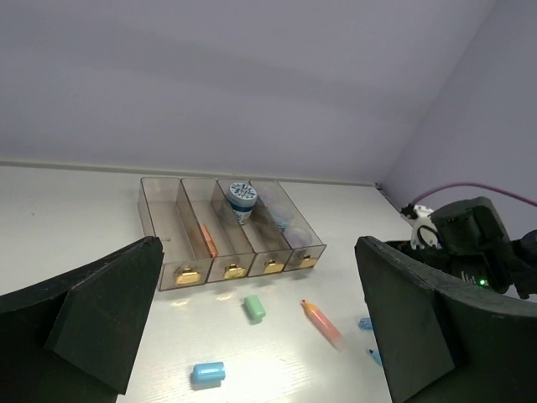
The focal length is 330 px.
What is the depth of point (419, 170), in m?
1.014
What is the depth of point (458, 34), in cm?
85.2
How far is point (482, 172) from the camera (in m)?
0.848
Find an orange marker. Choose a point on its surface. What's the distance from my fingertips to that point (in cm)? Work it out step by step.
Where the fingertips would meet: at (257, 242), depth ~ 14.9 cm
Orange marker: at (321, 322), depth ~ 56.4 cm
Ahead = object depth - fingertip depth = 56.4 - 14.9 = 41.5 cm
Right of the fingertips ~ 9.4 cm
Down from the fingertips ~ 18.4 cm
Straight-line distance = sqrt(ahead**2 + right**2 + down**2) = sqrt(41.5**2 + 9.4**2 + 18.4**2) = 46.4 cm
